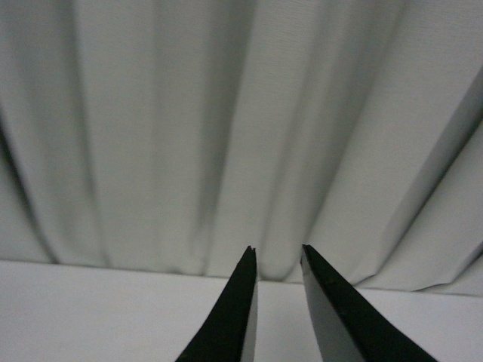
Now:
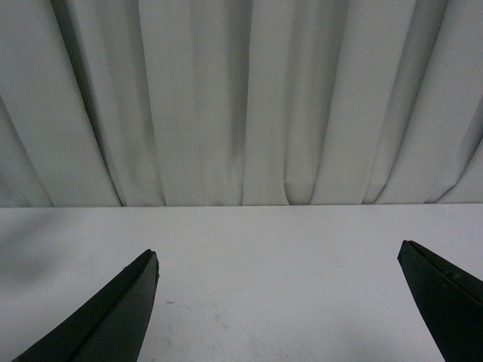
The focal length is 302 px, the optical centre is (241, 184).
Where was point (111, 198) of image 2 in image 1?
[38, 254]
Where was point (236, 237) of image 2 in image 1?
[191, 328]
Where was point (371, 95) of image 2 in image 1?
[383, 192]
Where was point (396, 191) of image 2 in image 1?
[386, 280]
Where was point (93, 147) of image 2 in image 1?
[10, 198]
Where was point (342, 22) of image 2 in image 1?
[363, 98]
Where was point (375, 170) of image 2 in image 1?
[367, 259]
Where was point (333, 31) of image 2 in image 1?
[350, 107]
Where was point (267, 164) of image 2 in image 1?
[240, 244]
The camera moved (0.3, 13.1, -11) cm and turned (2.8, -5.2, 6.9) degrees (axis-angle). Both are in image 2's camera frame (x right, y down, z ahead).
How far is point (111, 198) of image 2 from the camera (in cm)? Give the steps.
In image 1: (38, 254)
Lens distortion: small
With the camera's turn undone = (38, 254) rotated by (-2.8, 5.2, -6.9) degrees = (83, 287)
Parallax in y = 287 - 198 = 89 px
Pixels from centre = 287 - 184 = 103 px
Depth = (focal length * move down - pixels from centre * move ahead) / parallax = (302 * 13.1 - 103 * (-11)) / 89 = (3956.2 - (-1133)) / 89 = 5089.2 / 89 = 57.2 cm
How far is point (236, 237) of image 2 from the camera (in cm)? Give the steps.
In image 1: (191, 328)
Lens distortion: small
With the camera's turn undone = (191, 328) rotated by (-2.8, 5.2, -6.9) degrees = (237, 349)
Parallax in y = 349 - 237 = 112 px
Pixels from centre = 349 - 184 = 165 px
Depth = (focal length * move down - pixels from centre * move ahead) / parallax = (302 * 13.1 - 165 * (-11)) / 112 = (3956.2 - (-1815)) / 112 = 5771.2 / 112 = 51.5 cm
